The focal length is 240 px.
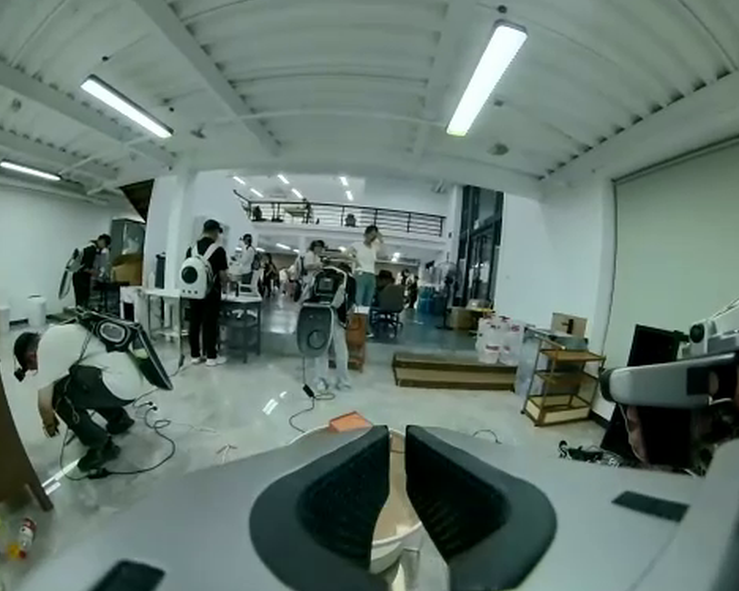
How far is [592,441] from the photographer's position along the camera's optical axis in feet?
4.274

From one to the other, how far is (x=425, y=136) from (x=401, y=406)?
2.768 m

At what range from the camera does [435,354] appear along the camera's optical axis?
3.082 metres

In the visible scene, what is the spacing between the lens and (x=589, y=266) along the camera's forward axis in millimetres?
1942

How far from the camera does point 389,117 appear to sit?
6.536ft

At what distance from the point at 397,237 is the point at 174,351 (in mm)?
4175

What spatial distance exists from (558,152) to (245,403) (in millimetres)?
4153

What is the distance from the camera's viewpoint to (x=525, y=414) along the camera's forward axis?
1863mm

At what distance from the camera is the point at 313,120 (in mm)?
2405

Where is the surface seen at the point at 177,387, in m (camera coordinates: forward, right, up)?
(1.875, -1.834, -0.846)

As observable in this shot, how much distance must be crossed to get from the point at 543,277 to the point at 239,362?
4.120m

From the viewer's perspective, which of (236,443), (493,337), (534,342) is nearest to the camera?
(236,443)

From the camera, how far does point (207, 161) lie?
3019 mm

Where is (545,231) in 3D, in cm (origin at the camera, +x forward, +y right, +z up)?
(275.2, 240.5, 91.6)

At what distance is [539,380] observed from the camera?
1.934 metres

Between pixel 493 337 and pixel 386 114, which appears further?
pixel 493 337

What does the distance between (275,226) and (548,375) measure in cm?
516.4

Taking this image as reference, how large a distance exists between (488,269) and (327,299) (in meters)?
3.639

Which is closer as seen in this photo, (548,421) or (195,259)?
(548,421)

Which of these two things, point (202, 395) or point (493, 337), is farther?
point (493, 337)

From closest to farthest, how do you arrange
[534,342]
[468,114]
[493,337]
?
[468,114] < [534,342] < [493,337]

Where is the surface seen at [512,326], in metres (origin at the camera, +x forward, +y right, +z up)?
(2.860, 1.911, -0.406)

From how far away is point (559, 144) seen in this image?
191.1 centimetres
